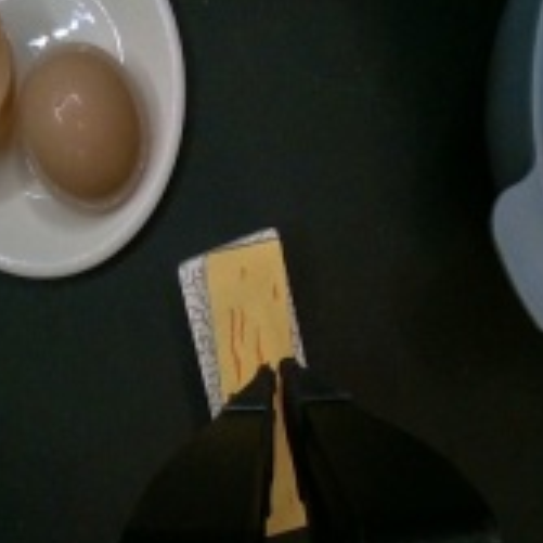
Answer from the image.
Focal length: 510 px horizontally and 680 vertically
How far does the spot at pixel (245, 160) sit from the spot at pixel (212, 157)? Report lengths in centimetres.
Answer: About 1.4 cm
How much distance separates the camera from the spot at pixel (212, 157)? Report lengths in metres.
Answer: About 0.214 m
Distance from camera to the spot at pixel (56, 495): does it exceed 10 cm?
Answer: Yes
